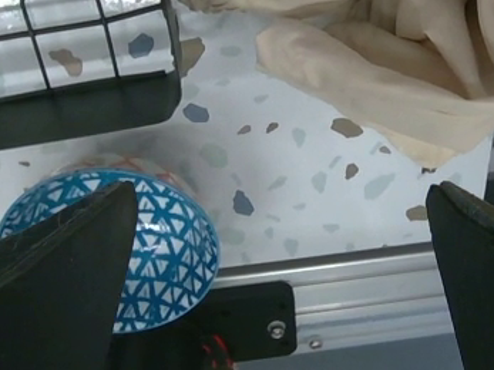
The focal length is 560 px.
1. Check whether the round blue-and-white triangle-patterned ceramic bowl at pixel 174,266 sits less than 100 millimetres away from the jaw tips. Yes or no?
no
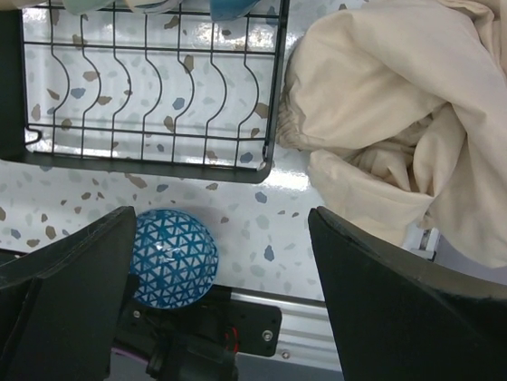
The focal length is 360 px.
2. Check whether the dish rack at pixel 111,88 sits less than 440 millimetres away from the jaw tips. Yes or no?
yes
